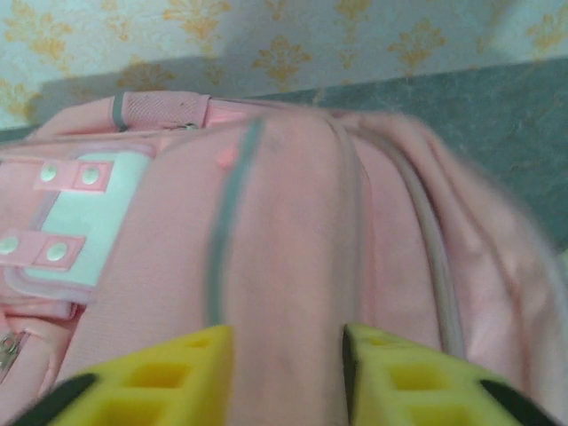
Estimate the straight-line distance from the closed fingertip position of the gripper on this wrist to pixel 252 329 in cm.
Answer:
9.8

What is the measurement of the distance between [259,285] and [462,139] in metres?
0.26

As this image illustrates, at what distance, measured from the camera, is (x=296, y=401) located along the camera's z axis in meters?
0.17

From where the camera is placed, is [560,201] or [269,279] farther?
[560,201]

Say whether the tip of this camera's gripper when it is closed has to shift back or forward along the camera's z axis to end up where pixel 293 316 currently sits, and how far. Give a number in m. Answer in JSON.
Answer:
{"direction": "forward", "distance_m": 0.093}

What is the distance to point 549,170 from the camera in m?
0.31

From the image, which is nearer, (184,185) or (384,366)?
(384,366)

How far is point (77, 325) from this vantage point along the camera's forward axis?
0.700 feet

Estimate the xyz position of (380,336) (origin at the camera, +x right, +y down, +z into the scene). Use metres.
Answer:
(0.024, 0.029, 0.082)

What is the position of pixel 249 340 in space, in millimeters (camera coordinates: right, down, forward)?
(-16, 67, 184)

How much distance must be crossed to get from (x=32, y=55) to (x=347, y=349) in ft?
1.29

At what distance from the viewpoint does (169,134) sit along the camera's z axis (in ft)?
0.97

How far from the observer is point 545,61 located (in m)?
0.38

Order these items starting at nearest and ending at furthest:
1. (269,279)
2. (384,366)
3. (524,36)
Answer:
(384,366) → (269,279) → (524,36)

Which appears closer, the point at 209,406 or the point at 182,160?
the point at 209,406

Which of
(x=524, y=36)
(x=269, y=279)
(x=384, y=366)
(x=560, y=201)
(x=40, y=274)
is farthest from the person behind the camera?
(x=524, y=36)

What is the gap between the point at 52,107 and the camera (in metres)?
0.38

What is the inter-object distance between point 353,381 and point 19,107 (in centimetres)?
44.6

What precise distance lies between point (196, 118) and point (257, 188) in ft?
0.39

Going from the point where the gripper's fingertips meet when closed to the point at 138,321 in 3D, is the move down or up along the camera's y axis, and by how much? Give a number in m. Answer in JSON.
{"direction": "down", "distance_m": 0.027}

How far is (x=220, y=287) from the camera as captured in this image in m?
0.20

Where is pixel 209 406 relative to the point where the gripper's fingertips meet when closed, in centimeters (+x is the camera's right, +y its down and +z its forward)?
(-1.7, 0.8, -1.7)

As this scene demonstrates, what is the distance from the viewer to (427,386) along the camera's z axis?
7.0cm

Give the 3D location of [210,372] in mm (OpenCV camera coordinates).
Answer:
(-15, 34, 74)

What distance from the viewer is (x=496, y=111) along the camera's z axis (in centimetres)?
35.3

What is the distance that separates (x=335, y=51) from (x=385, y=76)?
70mm

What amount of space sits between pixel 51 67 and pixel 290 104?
240mm
